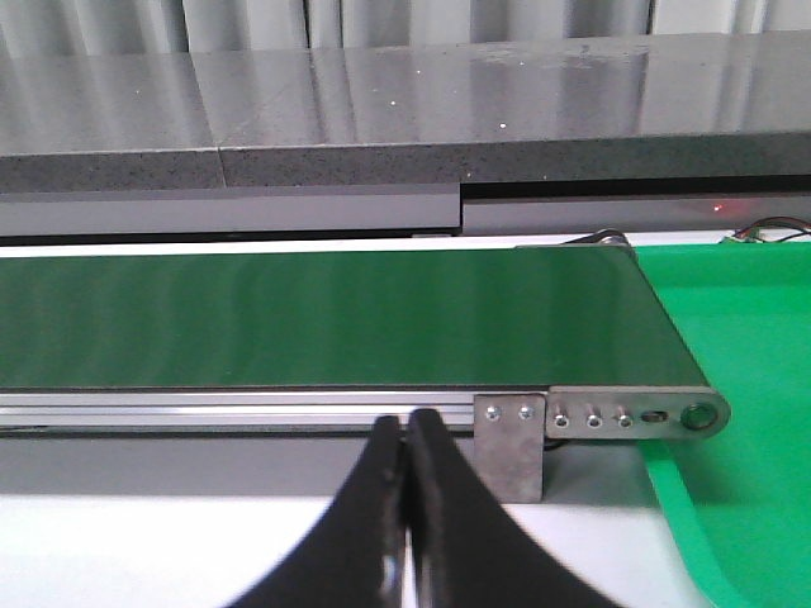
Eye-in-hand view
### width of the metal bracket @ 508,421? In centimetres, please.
3.3 cm

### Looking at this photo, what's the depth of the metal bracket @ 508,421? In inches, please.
11.7 in

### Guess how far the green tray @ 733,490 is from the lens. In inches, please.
12.5 in

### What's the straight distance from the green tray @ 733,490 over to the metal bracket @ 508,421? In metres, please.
0.125 m

